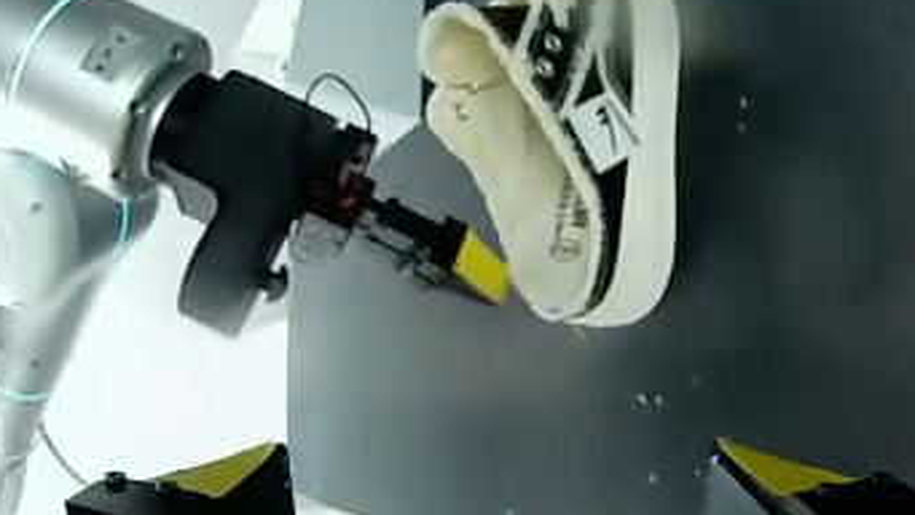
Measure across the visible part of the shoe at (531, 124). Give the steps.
Physical size ≈ 13.6 cm
Edge pixels: (427, 124), (674, 124)
Size in the image = 674 - 427 = 247 px
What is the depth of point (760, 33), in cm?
25.9
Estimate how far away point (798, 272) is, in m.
0.231
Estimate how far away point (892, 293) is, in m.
0.194
